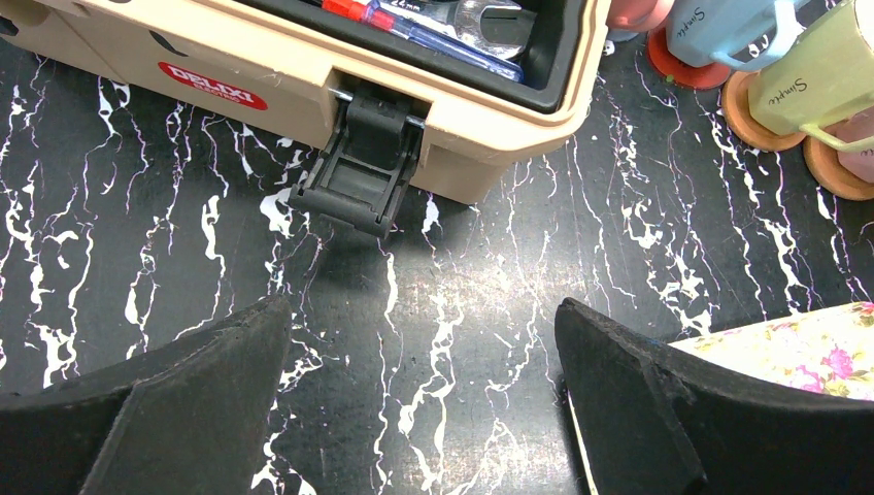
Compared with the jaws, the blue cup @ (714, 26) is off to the right.
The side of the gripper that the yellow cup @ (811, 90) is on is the right.
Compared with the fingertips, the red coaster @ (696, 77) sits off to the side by 260 mm right.
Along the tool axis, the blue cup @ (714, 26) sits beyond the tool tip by 298 mm.
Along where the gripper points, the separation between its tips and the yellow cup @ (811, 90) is 244 mm.
